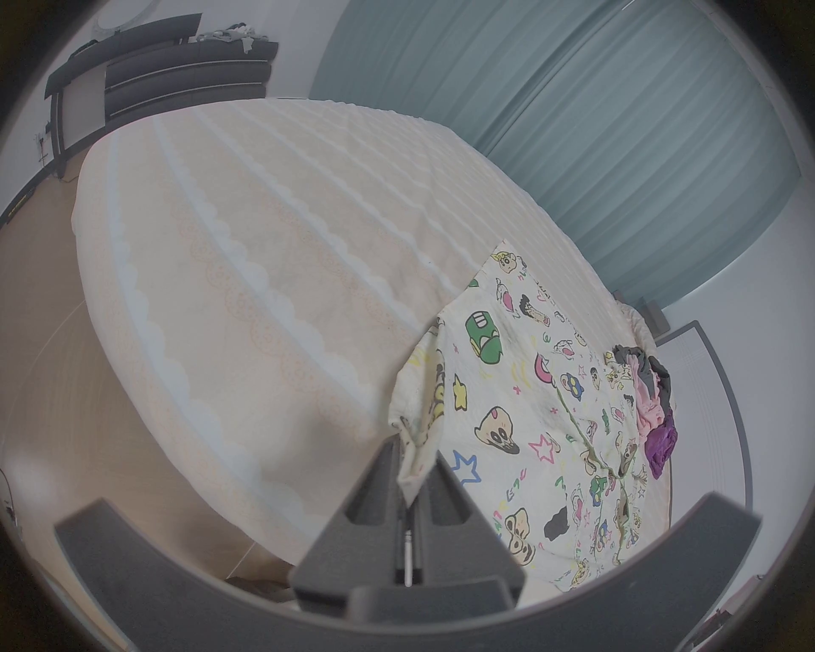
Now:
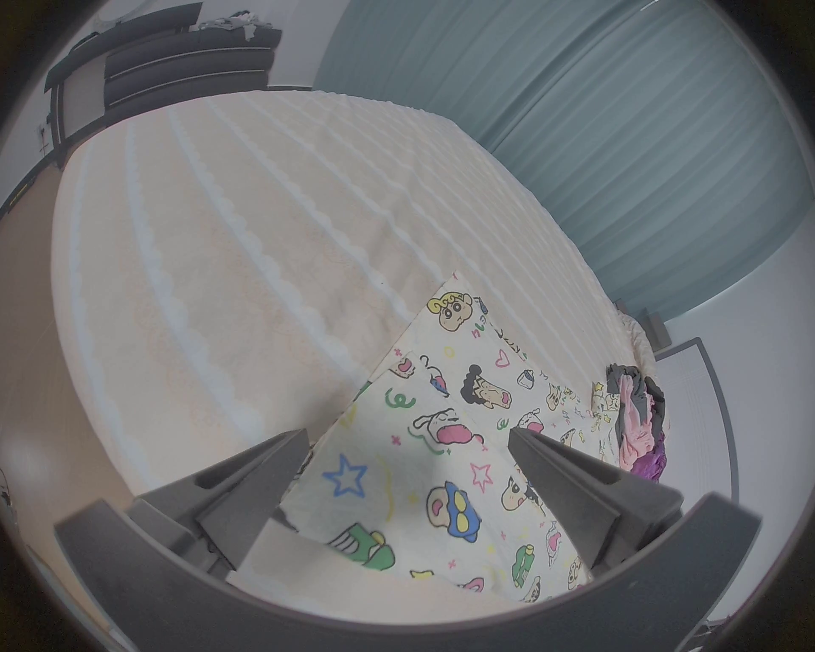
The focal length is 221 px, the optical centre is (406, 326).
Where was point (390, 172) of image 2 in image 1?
[413, 173]
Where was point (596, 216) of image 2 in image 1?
[590, 212]
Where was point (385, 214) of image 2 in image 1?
[418, 208]
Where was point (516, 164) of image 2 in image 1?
[511, 166]
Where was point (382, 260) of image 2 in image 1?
[425, 244]
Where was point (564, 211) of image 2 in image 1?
[558, 208]
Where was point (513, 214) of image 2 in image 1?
[516, 212]
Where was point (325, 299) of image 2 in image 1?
[389, 271]
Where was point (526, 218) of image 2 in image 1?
[527, 216]
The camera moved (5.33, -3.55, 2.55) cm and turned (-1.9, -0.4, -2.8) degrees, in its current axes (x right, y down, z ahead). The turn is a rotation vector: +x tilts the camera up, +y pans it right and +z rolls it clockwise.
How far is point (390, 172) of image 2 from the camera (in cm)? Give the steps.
Match in image 1: (413, 173)
Lens distortion: too large to triangulate
Depth ≈ 31.3 cm
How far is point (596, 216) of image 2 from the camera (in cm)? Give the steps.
Match in image 1: (590, 212)
Lens distortion: too large to triangulate
Depth ≈ 96.9 cm
